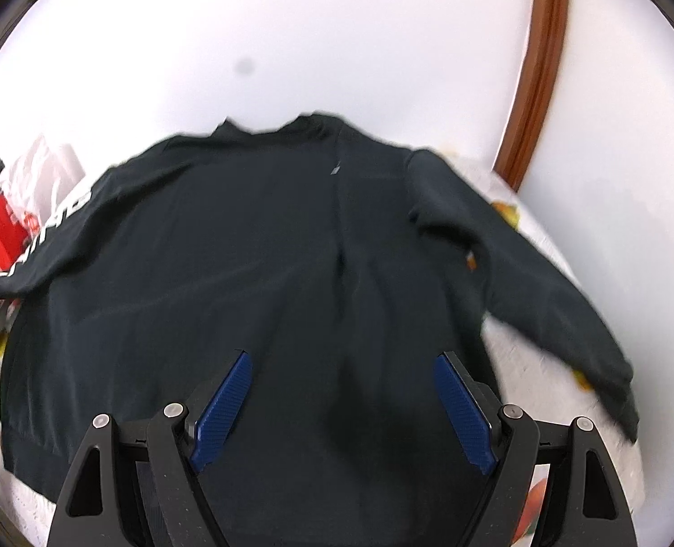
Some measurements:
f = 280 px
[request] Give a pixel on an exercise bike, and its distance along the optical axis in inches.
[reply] I can't see the exercise bike here.
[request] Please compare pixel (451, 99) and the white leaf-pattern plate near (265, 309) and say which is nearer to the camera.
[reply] I'd need a view that shows the white leaf-pattern plate, and this one doesn't.
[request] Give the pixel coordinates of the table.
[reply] (558, 369)
